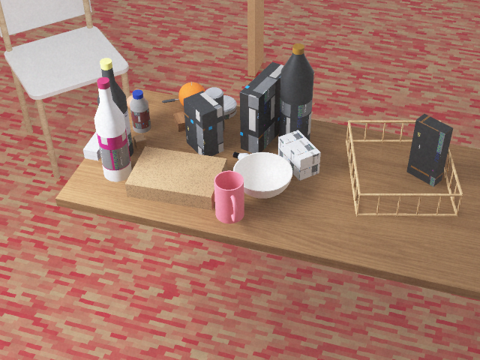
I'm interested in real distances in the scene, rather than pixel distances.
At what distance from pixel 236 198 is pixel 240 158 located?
0.237 meters

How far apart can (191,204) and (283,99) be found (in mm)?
378

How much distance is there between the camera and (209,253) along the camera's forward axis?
118.07 inches

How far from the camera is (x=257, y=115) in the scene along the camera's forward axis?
6.537 feet

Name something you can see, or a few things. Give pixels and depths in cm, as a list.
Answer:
- box (260, 109): 198.9 cm

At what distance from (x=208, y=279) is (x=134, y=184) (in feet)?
3.437

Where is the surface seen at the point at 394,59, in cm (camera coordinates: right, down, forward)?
(83.8, -65.1, 403.6)

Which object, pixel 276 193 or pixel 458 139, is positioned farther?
pixel 458 139

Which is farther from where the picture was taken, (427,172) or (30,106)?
(30,106)

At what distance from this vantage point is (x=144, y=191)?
1936 millimetres

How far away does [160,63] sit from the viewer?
4.039 metres

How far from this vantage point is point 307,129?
81.26 inches

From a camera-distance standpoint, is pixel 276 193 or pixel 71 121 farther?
pixel 71 121

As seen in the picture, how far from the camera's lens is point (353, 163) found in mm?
1977

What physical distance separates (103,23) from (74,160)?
4.052 feet

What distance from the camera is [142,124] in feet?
7.038

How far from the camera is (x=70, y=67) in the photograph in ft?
10.449

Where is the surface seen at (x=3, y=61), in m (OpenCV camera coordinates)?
(-1.293, -0.650, 4.077)
